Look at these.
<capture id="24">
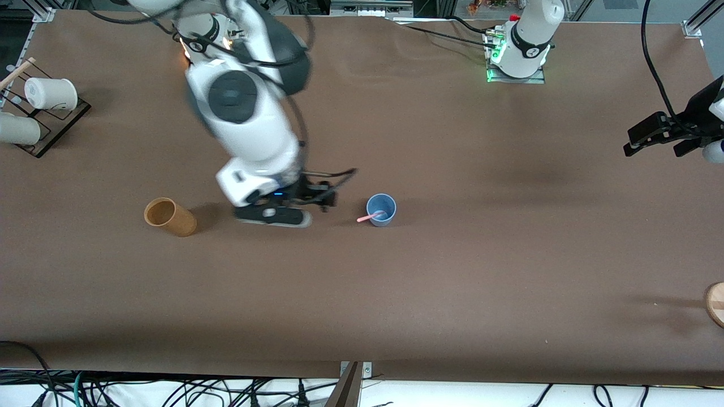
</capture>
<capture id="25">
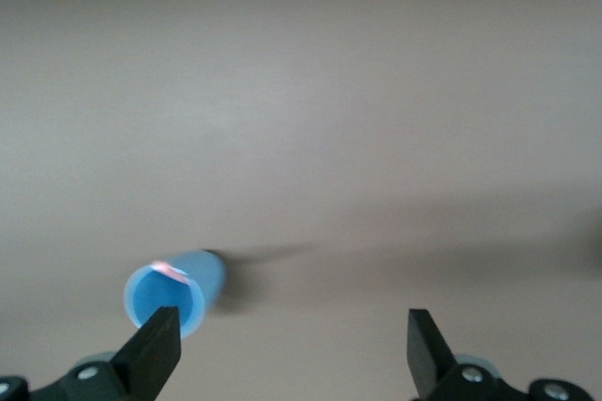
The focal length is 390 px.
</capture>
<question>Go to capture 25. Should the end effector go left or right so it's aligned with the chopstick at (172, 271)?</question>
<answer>Left.</answer>
